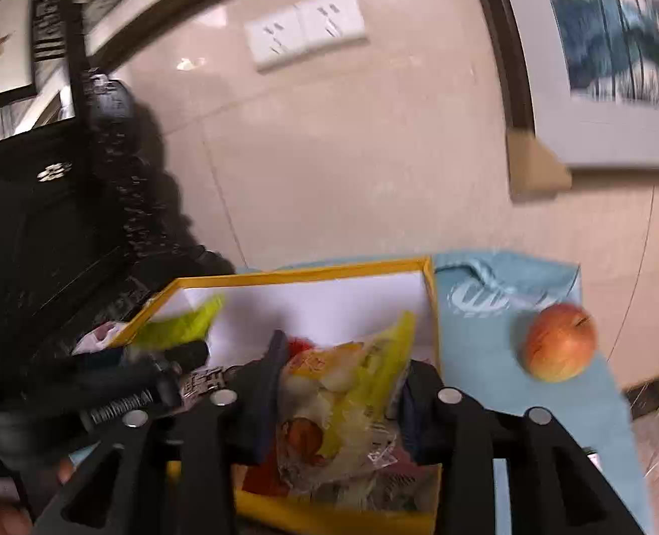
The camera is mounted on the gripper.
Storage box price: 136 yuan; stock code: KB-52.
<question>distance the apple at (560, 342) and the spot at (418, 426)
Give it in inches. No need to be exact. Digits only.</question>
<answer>9</answer>
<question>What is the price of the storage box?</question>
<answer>136 yuan</answer>
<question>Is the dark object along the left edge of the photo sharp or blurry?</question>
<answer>It looks blurry and dark, with little fine detail visible.</answer>
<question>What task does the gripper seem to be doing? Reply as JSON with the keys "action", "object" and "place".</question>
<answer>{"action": "picking up or putting down", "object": "clear and yellow plastic packet", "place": "yellow-rimmed box"}</answer>
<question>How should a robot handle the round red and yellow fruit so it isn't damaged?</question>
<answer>Grip it gently around its sides and set it down softly so that it doesn't bruise or roll away.</answer>
